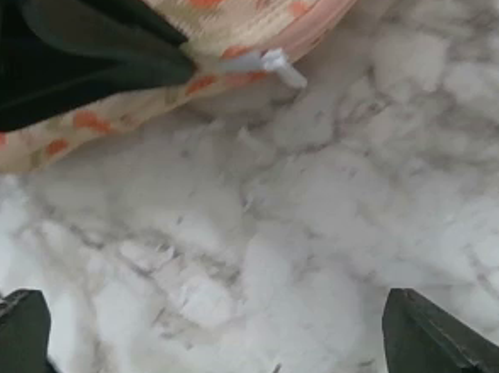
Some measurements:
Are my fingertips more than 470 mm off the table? no
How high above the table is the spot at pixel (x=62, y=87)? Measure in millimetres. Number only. 164
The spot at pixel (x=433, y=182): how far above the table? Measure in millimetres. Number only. 0
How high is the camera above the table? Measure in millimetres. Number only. 335
